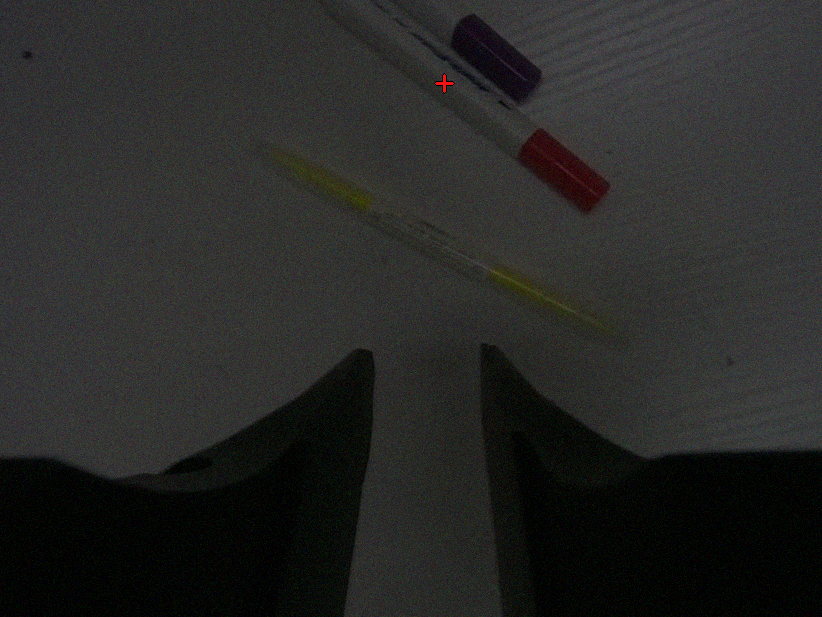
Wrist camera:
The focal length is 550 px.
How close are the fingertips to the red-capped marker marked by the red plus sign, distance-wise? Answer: Approximately 9.5 centimeters.
